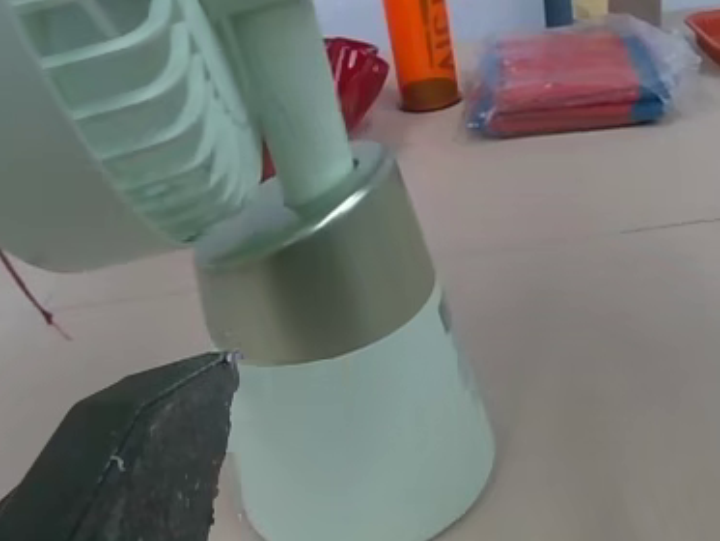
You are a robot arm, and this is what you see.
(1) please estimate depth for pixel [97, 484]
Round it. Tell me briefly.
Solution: Relative to the camera, pixel [97, 484] sits at a depth of 7 cm.
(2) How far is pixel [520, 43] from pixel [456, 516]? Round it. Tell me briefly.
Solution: As the crow flies, pixel [520, 43] to pixel [456, 516] is 41 cm.
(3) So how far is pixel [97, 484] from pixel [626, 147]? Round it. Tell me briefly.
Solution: Taking depth into account, pixel [97, 484] and pixel [626, 147] are 43 cm apart.
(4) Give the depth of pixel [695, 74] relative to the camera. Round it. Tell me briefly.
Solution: Looking through the camera, pixel [695, 74] is about 52 cm away.
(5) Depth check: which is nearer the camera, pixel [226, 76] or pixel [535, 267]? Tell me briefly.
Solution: Of the two, pixel [226, 76] and pixel [535, 267], the one nearest the camera is pixel [226, 76].
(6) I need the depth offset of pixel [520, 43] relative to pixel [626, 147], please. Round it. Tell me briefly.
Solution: Subtracting the depth of pixel [626, 147] from that of pixel [520, 43] gives 11 cm.
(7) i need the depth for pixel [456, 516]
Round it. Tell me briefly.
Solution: From the lens, pixel [456, 516] is about 23 cm away.
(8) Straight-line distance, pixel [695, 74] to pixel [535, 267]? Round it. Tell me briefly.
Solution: The 3D distance between pixel [695, 74] and pixel [535, 267] comes to 27 cm.
